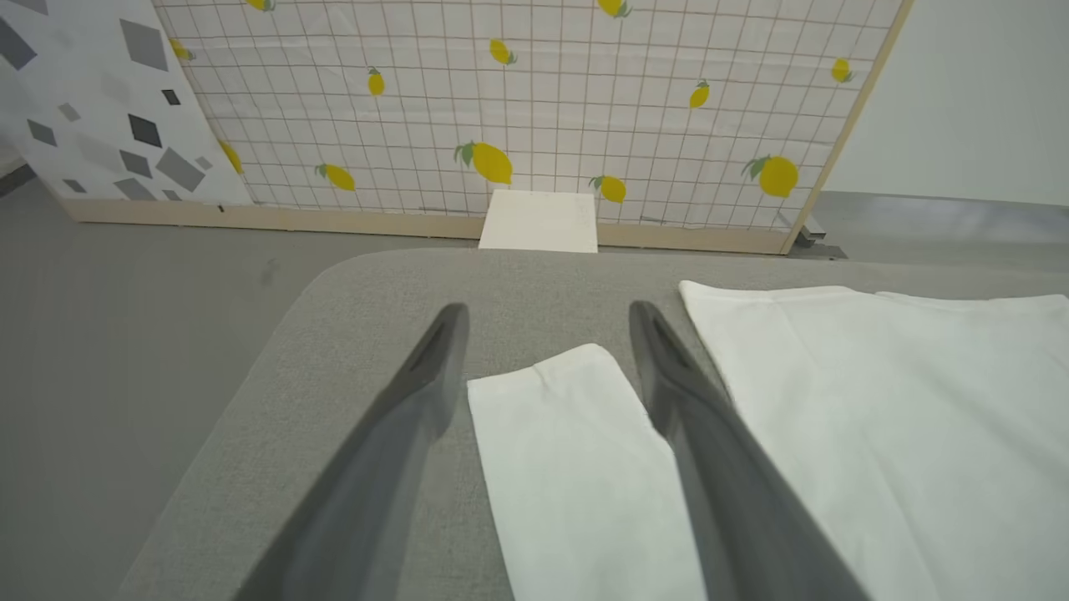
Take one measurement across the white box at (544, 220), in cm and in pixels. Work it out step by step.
Actual size ≈ 22.2 cm
Edge pixels: (485, 218), (596, 223)
Apparent size = √((596 − 485)² + (223 − 218)²) = 111 px
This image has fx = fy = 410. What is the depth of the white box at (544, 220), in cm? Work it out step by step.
Distance from the camera = focal length × actual size ÷ apparent size = 410 × 22.2 ÷ 111 = 82.0 cm
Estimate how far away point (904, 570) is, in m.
0.204
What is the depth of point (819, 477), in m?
0.239
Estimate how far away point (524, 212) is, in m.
0.842
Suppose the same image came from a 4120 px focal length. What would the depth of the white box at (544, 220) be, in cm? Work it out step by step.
Distance from the camera = focal length × actual size ÷ apparent size = 4120 × 22.2 ÷ 111 = 824.0 cm
